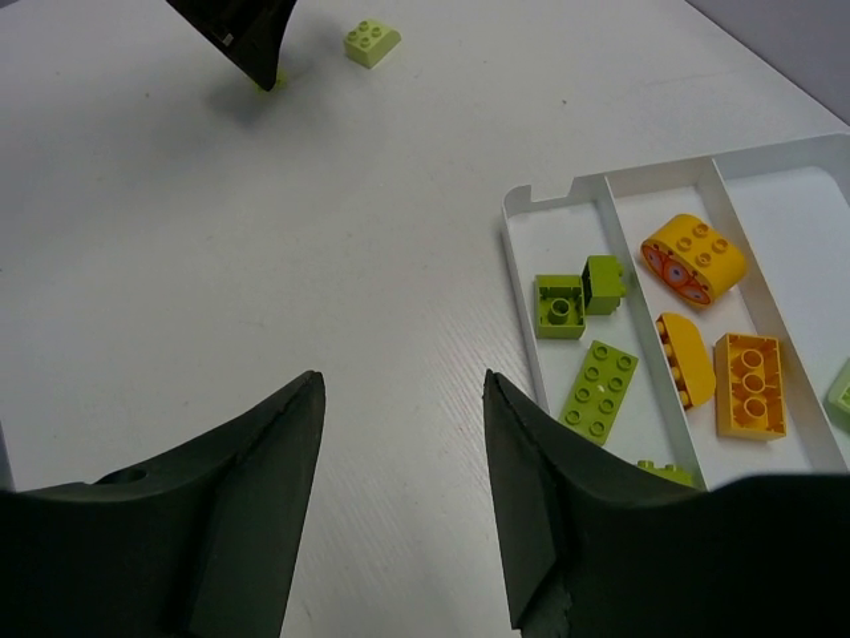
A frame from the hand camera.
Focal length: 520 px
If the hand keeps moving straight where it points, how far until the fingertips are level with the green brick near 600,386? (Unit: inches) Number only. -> 4.0
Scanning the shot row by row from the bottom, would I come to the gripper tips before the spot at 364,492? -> no
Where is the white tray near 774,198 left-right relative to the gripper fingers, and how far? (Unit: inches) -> right: 10.8
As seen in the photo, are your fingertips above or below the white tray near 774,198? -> below
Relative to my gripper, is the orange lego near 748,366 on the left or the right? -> right
